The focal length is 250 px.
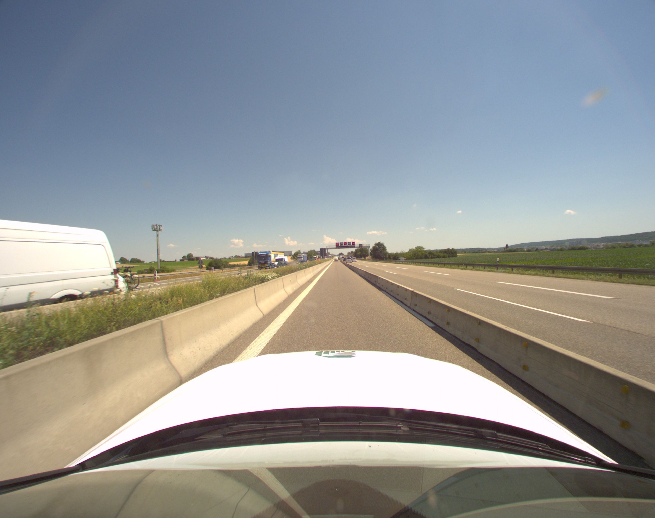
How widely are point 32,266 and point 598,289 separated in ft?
62.1

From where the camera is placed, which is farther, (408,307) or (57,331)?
(408,307)

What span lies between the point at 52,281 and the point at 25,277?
0.52m

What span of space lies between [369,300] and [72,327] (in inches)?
296

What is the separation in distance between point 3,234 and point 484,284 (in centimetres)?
1743

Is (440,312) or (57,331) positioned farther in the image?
(440,312)

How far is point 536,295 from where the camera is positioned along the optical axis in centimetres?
937

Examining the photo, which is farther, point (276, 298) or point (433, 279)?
point (433, 279)

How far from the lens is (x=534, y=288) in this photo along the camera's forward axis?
1117 centimetres

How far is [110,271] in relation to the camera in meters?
7.50

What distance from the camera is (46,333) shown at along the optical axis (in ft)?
9.25

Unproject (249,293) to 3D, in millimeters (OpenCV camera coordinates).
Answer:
(-2089, 887, 6161)

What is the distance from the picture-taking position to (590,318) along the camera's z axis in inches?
231

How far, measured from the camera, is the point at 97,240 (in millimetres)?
7278

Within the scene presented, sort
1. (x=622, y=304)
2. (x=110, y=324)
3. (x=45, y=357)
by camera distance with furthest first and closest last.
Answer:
(x=622, y=304), (x=110, y=324), (x=45, y=357)

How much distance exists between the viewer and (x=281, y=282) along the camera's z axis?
975cm

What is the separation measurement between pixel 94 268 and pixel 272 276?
5.73 m

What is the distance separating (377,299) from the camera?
360 inches

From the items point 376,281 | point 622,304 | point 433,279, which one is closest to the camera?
point 622,304

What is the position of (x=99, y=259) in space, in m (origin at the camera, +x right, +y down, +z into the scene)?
(-6.83, 0.05, 7.20)

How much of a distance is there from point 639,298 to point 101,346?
13761 mm

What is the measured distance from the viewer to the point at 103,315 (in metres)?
3.18

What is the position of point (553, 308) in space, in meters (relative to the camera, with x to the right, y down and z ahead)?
(6.36, 1.44, 7.05)
